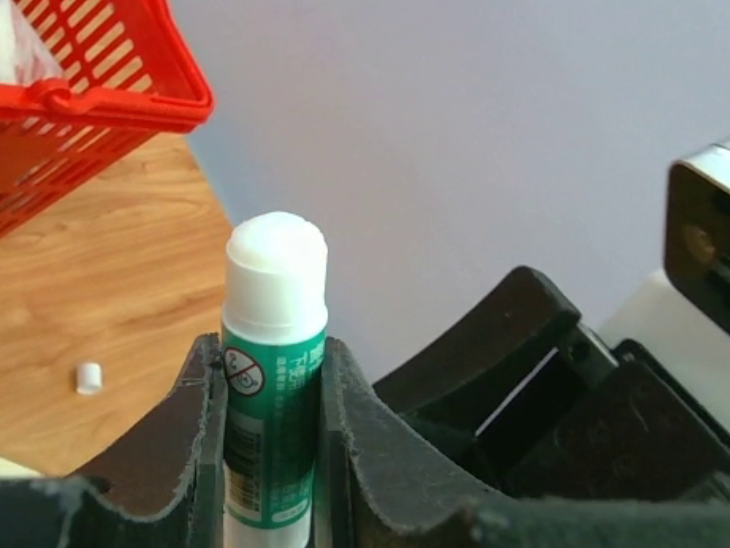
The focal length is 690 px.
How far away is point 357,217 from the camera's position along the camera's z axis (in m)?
0.87

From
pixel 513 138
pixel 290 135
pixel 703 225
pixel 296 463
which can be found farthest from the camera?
pixel 290 135

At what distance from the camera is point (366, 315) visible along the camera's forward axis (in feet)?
2.90

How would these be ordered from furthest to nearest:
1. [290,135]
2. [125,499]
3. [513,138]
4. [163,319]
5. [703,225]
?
1. [290,135]
2. [513,138]
3. [163,319]
4. [703,225]
5. [125,499]

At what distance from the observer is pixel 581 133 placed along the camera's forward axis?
2.459 feet

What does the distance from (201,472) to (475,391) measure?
0.382 feet

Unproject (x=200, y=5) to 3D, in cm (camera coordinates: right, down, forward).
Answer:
(-22.2, -36.1, 89.5)

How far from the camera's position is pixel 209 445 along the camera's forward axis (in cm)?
8.9

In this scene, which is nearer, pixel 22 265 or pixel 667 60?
pixel 22 265

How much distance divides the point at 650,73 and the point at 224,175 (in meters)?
0.53

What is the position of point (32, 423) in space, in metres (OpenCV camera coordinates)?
(-0.258, 0.116, 0.504)

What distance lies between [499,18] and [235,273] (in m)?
0.72

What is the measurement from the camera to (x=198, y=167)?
2.831 feet

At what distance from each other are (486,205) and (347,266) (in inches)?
7.60

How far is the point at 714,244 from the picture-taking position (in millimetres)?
164

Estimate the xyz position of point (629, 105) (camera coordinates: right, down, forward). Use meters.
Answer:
(0.265, -0.171, 0.728)

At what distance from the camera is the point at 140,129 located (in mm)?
426

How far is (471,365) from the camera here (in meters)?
0.18

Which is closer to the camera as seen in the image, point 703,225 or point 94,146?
point 703,225

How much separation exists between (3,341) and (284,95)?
49.0 cm

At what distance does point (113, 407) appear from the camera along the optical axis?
57.5 cm

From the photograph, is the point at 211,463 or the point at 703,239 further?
the point at 703,239

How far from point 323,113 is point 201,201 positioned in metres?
0.19
